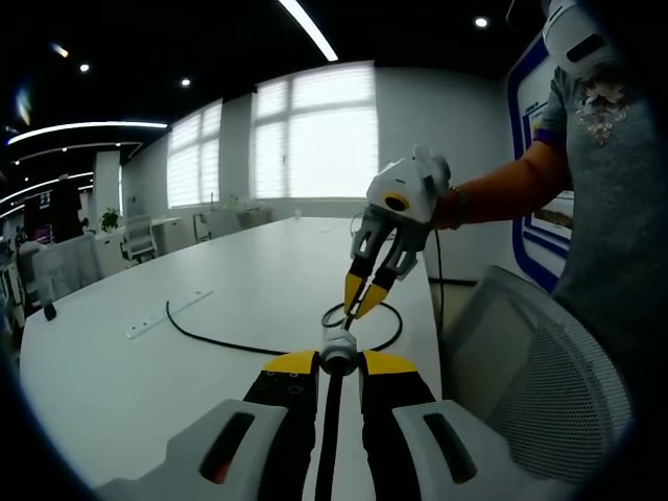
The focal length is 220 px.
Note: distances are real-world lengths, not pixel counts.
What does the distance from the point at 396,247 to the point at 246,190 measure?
3.017m

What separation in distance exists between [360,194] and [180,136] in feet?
12.487

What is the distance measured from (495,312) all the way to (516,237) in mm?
2220

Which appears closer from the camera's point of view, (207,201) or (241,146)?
(241,146)

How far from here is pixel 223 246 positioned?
1.065m

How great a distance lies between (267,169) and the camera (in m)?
2.718

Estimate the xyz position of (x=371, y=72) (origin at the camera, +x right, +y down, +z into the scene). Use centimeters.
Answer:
(40.4, -213.9, 197.0)

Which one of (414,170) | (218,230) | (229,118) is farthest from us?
(229,118)

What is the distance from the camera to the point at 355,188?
2420 mm

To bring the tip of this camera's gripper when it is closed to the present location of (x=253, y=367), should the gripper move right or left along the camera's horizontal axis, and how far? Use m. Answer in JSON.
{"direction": "left", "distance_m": 0.137}

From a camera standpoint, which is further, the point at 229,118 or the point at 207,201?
the point at 207,201

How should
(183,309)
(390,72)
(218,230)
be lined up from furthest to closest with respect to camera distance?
(390,72) → (218,230) → (183,309)

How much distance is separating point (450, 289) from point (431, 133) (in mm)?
1748

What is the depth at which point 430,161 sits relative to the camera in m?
0.200

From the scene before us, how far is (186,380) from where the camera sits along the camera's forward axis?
0.243 meters

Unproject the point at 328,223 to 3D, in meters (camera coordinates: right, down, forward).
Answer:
(-0.071, -0.229, 1.767)

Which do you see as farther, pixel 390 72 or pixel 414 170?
pixel 390 72

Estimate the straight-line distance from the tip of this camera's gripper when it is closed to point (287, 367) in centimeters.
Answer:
3.9

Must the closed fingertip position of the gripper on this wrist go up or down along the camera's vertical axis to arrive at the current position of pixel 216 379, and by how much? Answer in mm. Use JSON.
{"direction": "down", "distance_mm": 136}

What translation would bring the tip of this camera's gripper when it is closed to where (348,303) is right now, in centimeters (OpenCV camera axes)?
(0.9, 0.0, 13.7)

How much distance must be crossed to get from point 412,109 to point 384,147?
57.3 centimetres

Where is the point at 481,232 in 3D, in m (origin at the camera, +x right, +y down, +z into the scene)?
(1.598, -0.223, 2.067)

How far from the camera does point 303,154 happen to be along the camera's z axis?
2.515 meters

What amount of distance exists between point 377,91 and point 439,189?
2.541m

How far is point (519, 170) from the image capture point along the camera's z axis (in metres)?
0.242

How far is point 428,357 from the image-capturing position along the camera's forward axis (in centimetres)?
32.1

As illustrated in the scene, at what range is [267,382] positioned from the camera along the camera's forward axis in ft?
0.244
